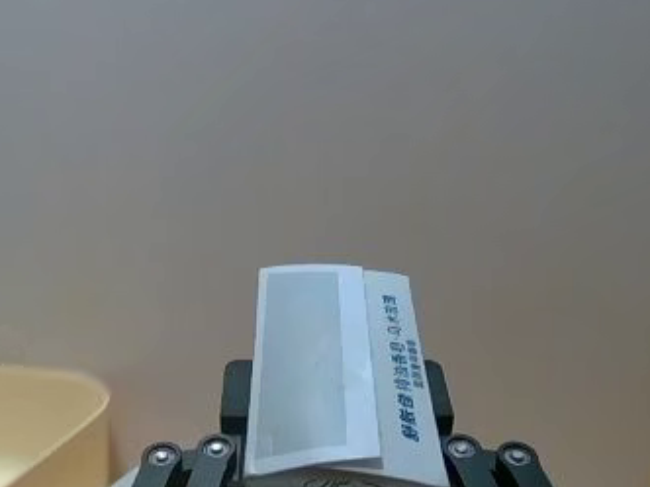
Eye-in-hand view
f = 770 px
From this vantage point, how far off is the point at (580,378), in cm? It's roughly 39.0 cm from the lens.
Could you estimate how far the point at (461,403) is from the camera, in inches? It's 16.3 in away.
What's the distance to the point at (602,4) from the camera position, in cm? About 35.0 cm from the camera.
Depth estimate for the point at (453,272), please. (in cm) Close to 40.1 cm.
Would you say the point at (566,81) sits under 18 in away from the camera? yep
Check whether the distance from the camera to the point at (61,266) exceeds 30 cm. yep
